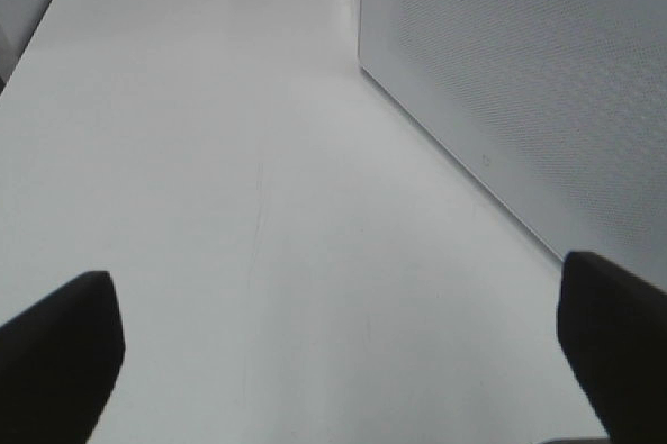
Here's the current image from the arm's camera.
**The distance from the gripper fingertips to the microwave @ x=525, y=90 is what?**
The fingertips are 0.28 m from the microwave @ x=525, y=90.

